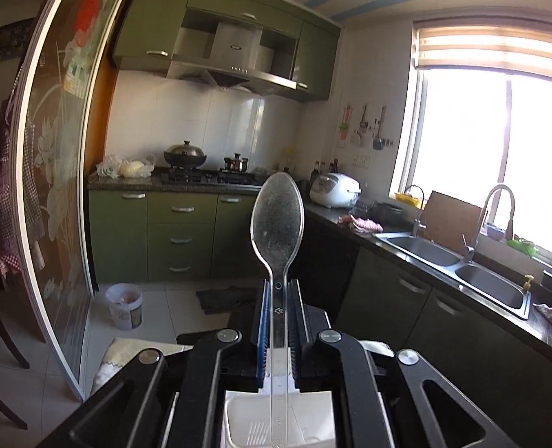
- The point at (324,203) and the point at (335,300): which is further from the camera?
= point at (324,203)
- Depth estimate for the point at (150,214), please. Use cm. Digits only.
= 145
- Find the distance between the point at (417,230) and the camera. Use cm. Digits only.
= 127
